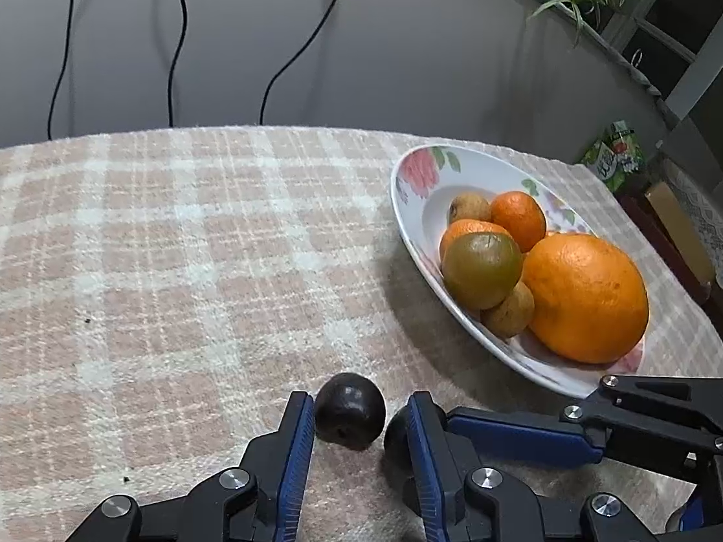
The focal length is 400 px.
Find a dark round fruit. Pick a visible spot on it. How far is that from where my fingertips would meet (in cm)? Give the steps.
Where the fingertips would meet: pixel (360, 405), depth: about 13.1 cm
Dark round fruit: pixel (350, 410), depth: about 12.5 cm
Ahead = object depth - fingertip depth = 12.5 - 13.1 = -0.6 cm
Right of the fingertips: about -0.3 cm
Down from the fingertips: about 0.0 cm
Distance = sqrt(ahead^2 + right^2 + down^2) = sqrt((-0.6)^2 + (-0.3)^2 + 0.0^2) = 0.7 cm
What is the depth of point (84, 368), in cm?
11.2
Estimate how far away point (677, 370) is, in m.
0.251
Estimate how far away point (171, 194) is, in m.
0.174
